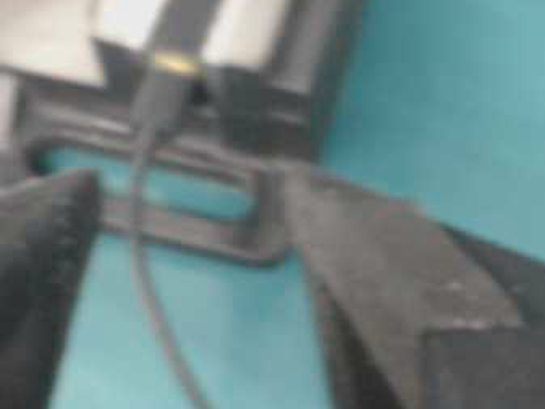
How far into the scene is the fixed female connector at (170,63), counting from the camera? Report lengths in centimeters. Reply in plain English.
27.3 cm.
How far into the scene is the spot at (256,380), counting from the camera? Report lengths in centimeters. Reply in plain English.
27.2 cm.
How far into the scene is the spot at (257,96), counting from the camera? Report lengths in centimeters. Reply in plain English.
27.6 cm.
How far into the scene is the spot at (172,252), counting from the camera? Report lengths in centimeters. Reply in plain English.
28.9 cm.
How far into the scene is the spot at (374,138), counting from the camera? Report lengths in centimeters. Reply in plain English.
32.3 cm.
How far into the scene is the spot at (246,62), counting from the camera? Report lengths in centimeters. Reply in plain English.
27.2 cm.
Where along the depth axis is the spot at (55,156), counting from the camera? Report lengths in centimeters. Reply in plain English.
It's about 30.7 cm away.
